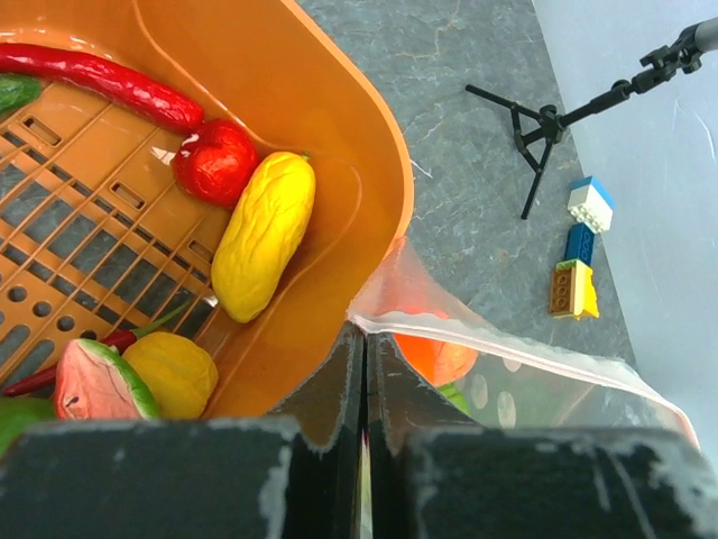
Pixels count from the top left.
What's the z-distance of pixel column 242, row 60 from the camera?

The depth is 31.1 cm.

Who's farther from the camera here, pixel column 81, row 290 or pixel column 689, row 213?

Looks like pixel column 689, row 213.

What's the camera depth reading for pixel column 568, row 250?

Approximately 67.6 cm.

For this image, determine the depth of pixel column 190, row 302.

The depth is 35.1 cm.

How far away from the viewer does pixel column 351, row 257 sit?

Looks like 30.5 cm.

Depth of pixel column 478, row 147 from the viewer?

About 61.3 cm.

